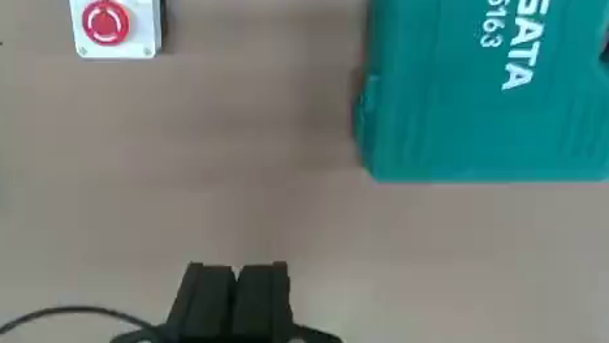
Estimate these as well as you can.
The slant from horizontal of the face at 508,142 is 1 deg.
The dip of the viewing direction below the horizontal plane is 61 deg.
